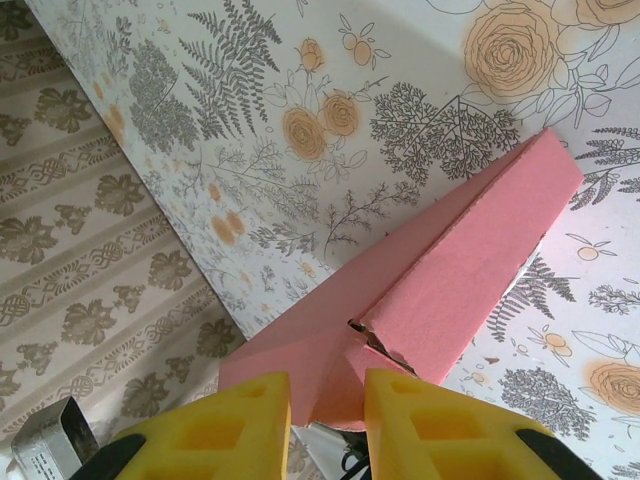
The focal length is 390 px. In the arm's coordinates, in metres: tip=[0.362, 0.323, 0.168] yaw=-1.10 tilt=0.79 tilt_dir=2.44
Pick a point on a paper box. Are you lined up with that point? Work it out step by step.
Paper box: at (407, 304)
Going straight down, the gripper lands at: (392, 321)
Error right in the picture: about 0.000 m
Error up in the picture: about 0.000 m
Picture right, in the arm's axes = (cos(yaw), sin(yaw)) = (cos(-1.10), sin(-1.10)) = (0.454, -0.891)
Picture up, in the arm's axes = (-sin(yaw), cos(yaw)) = (0.891, 0.454)
Move = error right * picture right + error up * picture up = 0.000 * (0.454, -0.891) + 0.000 * (0.891, 0.454) = (0.000, 0.000) m
New position = tip + move = (0.362, 0.323) + (0.000, 0.000) = (0.362, 0.323) m
Distance to move = sqrt(0.000^2 + 0.000^2) = 0.000 m
Lined up (within 0.02 m)? 0.000 < 0.02, so yes
